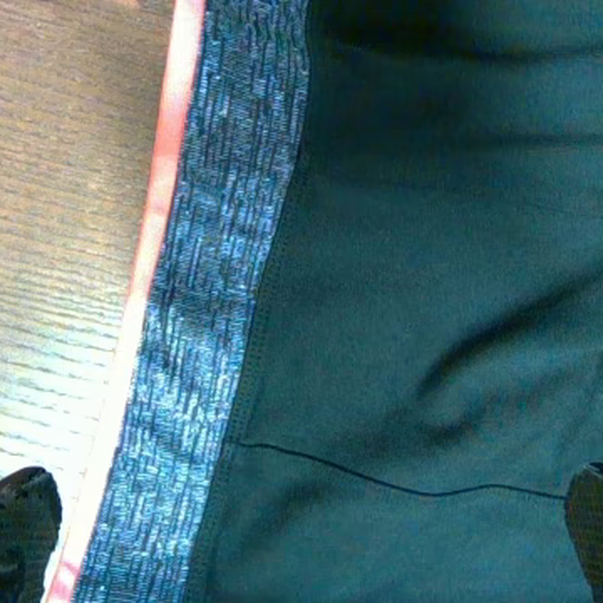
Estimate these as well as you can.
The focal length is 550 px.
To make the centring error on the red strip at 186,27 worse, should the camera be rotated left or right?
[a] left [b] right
[b]
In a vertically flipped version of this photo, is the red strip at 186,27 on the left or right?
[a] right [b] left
[b]
